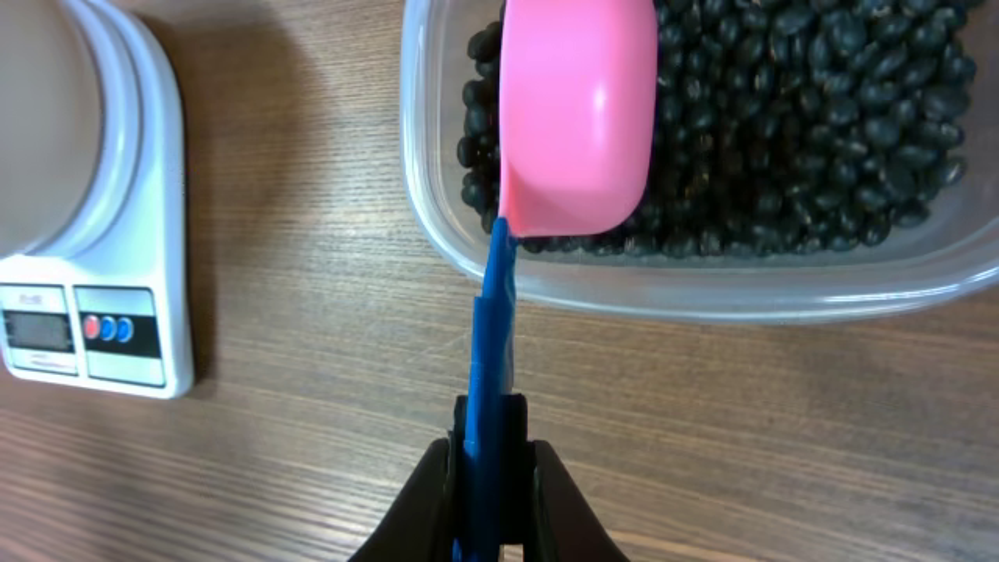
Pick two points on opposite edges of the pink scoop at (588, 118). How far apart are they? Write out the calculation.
Actual span ~ 3.7 cm
Opposite edges: (500, 118), (653, 118)
Span in pixels = 653 - 500 = 153 px
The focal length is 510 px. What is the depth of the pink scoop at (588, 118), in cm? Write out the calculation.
Depth = focal length * actual span / span in pixels = 510 * 3.7 / 153 = 12.3 cm
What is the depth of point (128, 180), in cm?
25.4
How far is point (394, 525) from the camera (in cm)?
6.3
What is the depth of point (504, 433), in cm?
8.7
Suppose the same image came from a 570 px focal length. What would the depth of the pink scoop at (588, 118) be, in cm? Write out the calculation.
Depth = focal length * actual span / span in pixels = 570 * 3.7 / 153 = 13.8 cm
